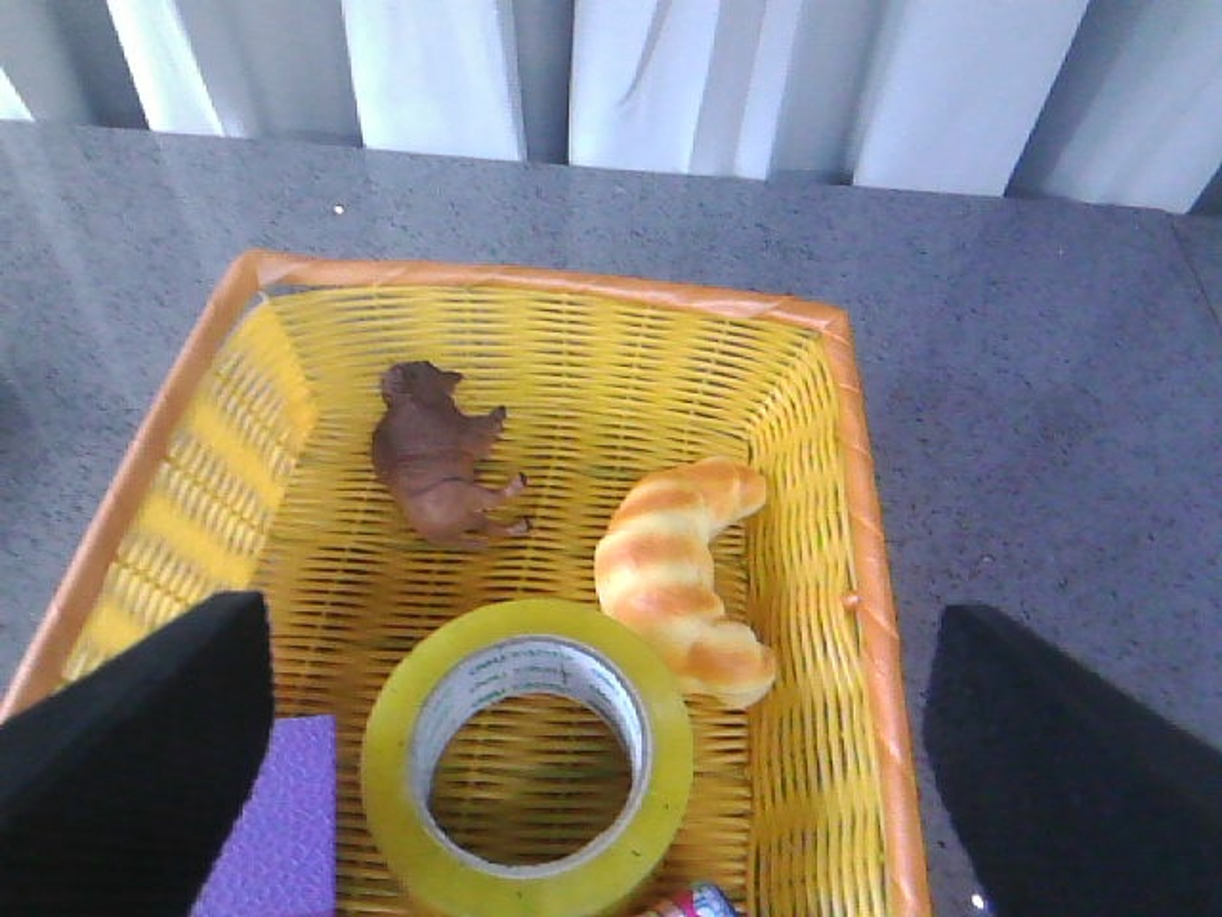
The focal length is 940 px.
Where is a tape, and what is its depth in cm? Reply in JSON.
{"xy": [503, 650], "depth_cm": 34.7}
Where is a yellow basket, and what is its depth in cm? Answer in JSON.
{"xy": [243, 486], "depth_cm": 40.3}
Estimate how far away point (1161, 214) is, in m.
0.604
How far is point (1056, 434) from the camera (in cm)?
49.0
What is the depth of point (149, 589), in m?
0.349
